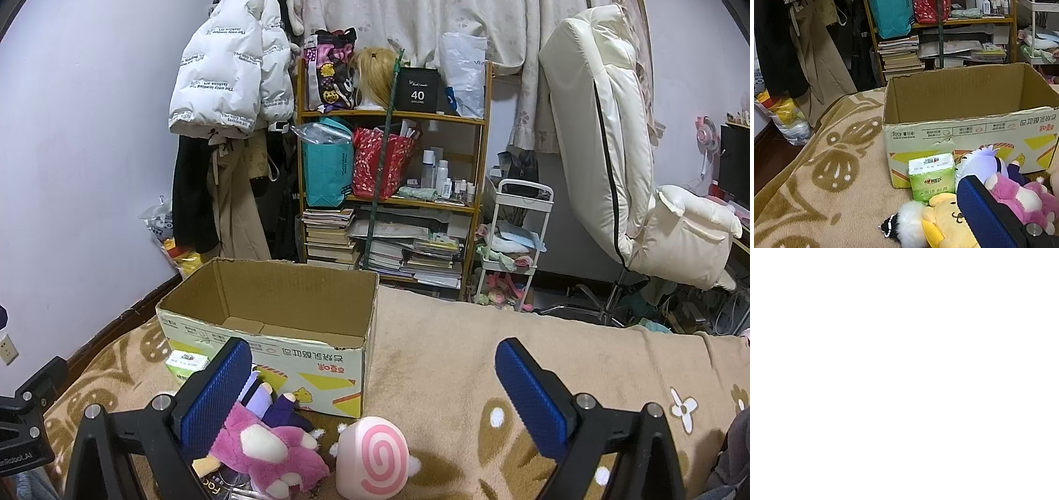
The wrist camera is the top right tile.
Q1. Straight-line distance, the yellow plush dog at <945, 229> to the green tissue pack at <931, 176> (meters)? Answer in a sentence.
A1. A straight line from the yellow plush dog at <945, 229> to the green tissue pack at <931, 176> would be 0.064m long.

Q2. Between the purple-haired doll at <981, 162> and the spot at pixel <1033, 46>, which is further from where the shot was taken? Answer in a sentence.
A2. In terms of distance to the camera, between the spot at pixel <1033, 46> and the purple-haired doll at <981, 162> the larger belongs to the spot at pixel <1033, 46>.

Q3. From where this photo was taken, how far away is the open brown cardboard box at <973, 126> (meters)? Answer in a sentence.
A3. The camera's distance to the open brown cardboard box at <973, 126> comes out to 0.278m.

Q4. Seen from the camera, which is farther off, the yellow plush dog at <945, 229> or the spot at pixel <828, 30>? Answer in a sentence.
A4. Of the yellow plush dog at <945, 229> and the spot at pixel <828, 30>, the one sitting further away is the spot at pixel <828, 30>.

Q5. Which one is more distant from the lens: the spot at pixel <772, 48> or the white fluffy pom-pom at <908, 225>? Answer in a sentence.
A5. Comparing the white fluffy pom-pom at <908, 225> and the spot at pixel <772, 48>, the more distant object is the spot at pixel <772, 48>.

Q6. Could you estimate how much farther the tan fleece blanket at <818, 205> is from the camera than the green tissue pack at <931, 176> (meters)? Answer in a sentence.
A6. The extra depth of the tan fleece blanket at <818, 205> over the green tissue pack at <931, 176> is 0.079m.

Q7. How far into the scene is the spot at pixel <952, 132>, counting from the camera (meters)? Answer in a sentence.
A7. From where the picture was taken, the spot at pixel <952, 132> is about 0.284m away.

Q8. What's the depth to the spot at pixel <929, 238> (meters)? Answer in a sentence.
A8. From where the picture was taken, the spot at pixel <929, 238> is about 0.242m away.

